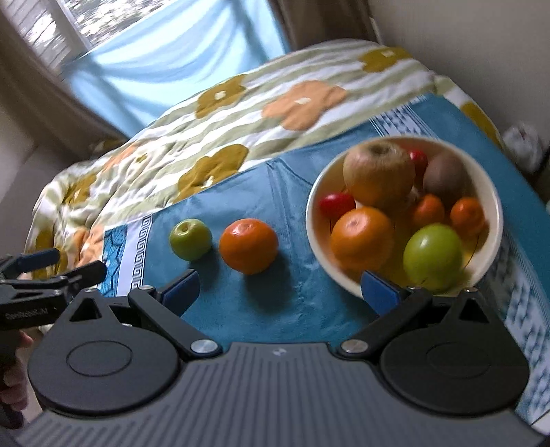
- Point 205,266 or point 302,28, farther from camera? Answer in a sentence.
- The farther one is point 302,28.
- Point 154,28 or point 79,151, farther from camera? Answer in a sentence.
- The farther one is point 79,151.
- Point 116,110 or point 108,339, farther from camera? Answer in a sentence.
- The farther one is point 116,110.
